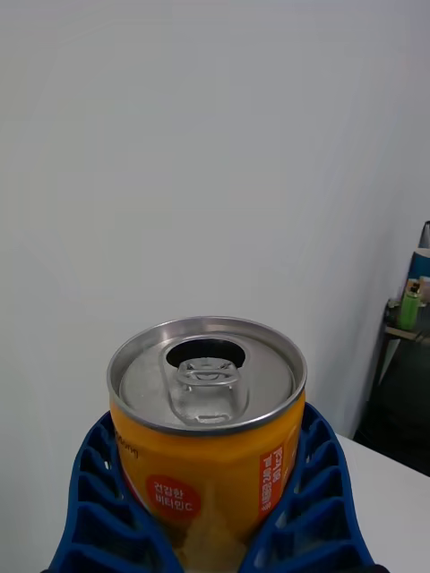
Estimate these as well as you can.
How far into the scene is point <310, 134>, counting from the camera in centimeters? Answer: 49.2
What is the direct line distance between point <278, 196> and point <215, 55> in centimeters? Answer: 19.3
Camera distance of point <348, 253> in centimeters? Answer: 79.2
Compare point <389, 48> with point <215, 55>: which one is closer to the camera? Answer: point <215, 55>
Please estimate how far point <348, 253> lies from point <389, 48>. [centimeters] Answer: 40.8
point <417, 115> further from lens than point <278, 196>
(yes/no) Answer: Yes.
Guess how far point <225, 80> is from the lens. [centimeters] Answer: 32.8
